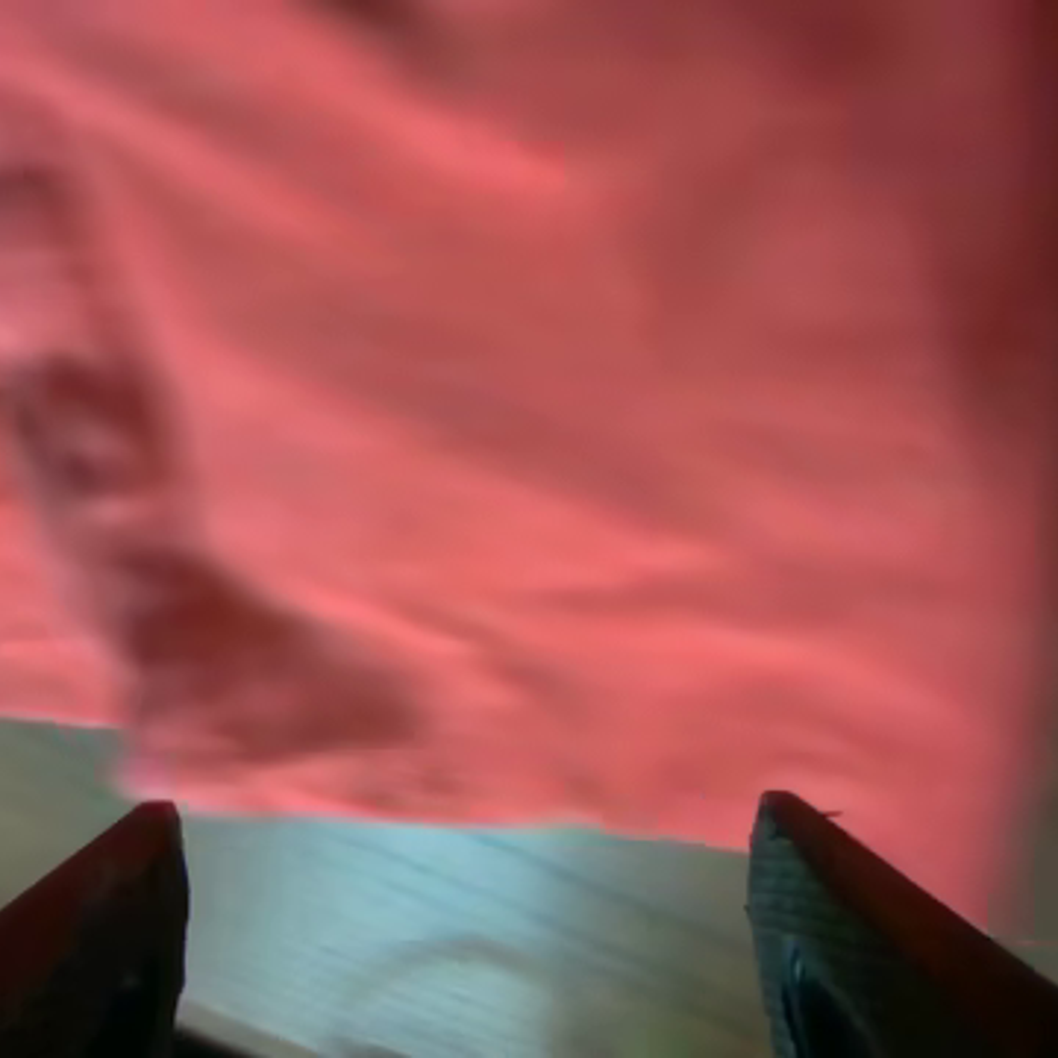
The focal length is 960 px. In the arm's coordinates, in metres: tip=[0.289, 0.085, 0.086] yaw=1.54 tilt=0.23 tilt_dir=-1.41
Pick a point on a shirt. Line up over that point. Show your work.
Shirt: at (501, 383)
Where the gripper would land: (584, 476)
Offset right in the image ≈ -0.018 m
Offset up in the image ≈ 0.016 m
Image right, in the arm's axes = (cos(yaw), sin(yaw)) = (cos(1.54), sin(1.54)) = (0.031, 1.000)
Image up, in the arm's axes = (-sin(yaw), cos(yaw)) = (-1.000, 0.031)
Move = offset right · image right + offset up · image up = -0.018 · (0.031, 1.000) + 0.016 · (-1.000, 0.031) = (-0.017, -0.018) m
Target = tip + move = (0.289, 0.085) + (-0.017, -0.018) = (0.272, 0.067) m
Distance to move = √((-0.017)² + (-0.018)²) = 0.025 m
Already lined up (within 0.02 m)? 0.025 ≥ 0.02, so no
